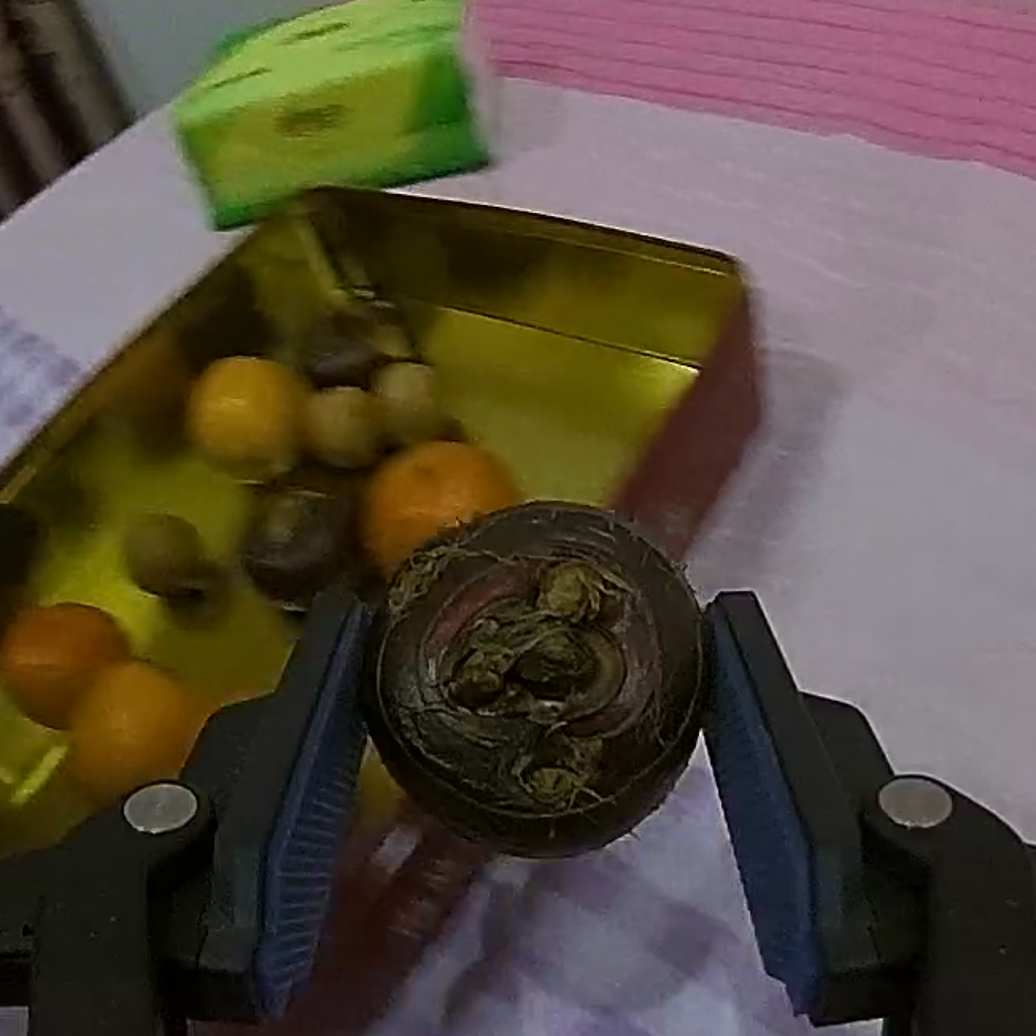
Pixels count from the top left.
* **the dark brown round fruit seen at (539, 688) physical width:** 3.6 cm
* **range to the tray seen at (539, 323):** 32.8 cm
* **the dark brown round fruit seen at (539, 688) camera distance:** 9.8 cm
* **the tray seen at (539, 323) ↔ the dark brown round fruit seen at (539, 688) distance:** 23.5 cm
